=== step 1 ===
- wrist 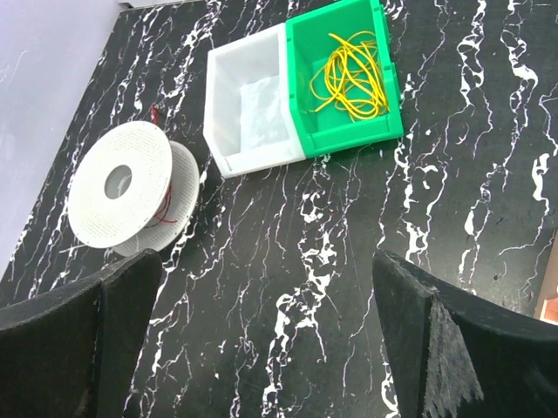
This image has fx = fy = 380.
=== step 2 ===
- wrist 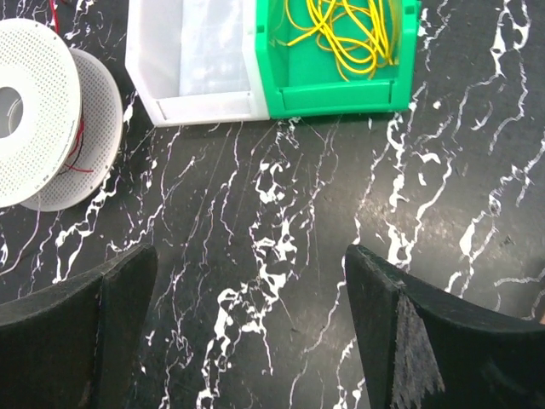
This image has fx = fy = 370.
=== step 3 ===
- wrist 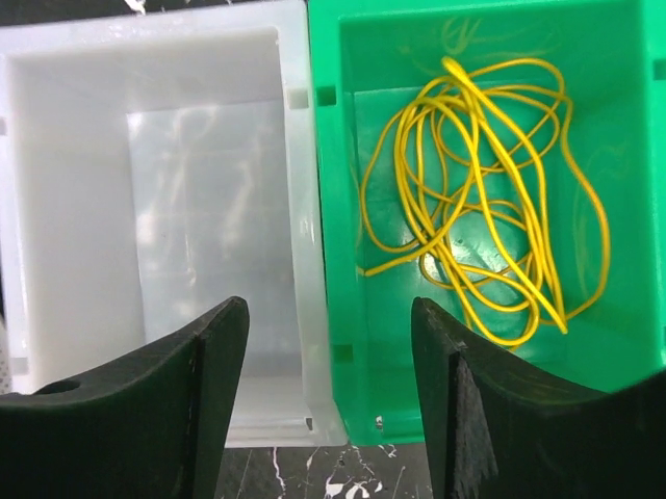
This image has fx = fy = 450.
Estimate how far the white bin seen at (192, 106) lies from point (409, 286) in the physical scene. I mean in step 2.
29.8 cm
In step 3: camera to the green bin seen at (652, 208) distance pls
14.6 cm
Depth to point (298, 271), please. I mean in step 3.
16.0 cm
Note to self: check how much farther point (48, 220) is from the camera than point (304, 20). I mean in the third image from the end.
21.5 cm
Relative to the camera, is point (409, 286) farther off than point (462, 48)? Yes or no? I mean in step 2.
no
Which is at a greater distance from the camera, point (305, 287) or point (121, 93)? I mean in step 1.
point (121, 93)
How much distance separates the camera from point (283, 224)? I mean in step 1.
49.0 cm
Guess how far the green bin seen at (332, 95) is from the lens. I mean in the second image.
31.3 cm
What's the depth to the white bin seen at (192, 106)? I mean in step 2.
34.7 cm
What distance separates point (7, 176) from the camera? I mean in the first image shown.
72.6 cm
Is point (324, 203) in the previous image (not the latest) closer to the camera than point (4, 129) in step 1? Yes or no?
yes
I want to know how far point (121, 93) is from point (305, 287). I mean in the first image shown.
54.2 cm
